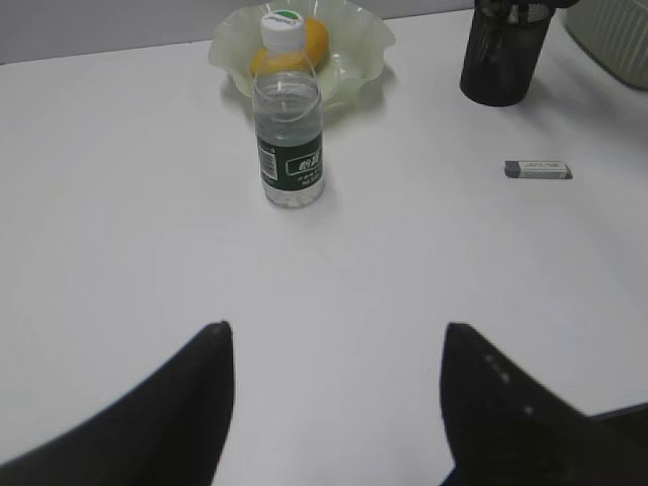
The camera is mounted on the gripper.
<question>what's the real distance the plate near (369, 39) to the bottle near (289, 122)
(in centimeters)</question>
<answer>25.0 cm</answer>
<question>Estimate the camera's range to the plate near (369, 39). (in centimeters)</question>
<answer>59.6 cm</answer>
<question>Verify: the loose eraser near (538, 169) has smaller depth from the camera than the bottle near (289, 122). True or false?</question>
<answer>false</answer>
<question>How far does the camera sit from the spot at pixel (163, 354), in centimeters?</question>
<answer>37.7 cm</answer>
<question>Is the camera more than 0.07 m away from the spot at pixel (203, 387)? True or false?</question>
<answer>true</answer>
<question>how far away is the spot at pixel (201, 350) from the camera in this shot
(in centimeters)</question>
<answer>10.1 cm</answer>
